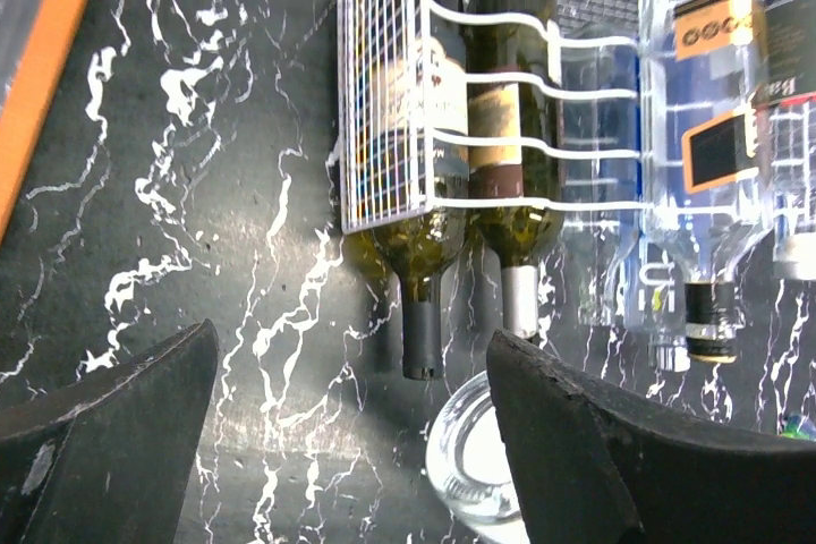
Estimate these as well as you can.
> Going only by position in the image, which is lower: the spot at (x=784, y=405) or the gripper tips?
the spot at (x=784, y=405)
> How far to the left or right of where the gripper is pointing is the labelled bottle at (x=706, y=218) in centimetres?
right by 23.2
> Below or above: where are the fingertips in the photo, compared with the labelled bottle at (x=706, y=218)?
below
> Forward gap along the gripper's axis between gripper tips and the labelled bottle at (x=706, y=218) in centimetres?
15.0
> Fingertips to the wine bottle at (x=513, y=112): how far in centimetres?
28.1
